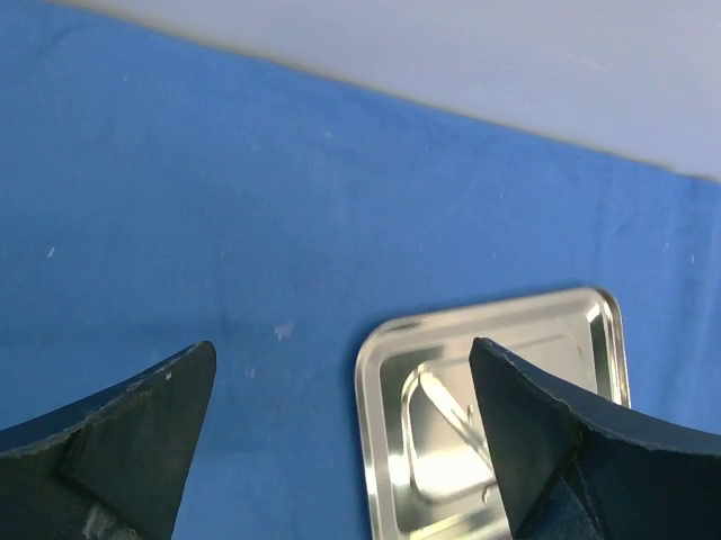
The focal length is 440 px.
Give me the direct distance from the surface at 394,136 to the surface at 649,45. I'd say 15 cm.
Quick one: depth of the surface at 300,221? About 26 cm.
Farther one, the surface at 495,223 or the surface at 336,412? That would be the surface at 495,223.
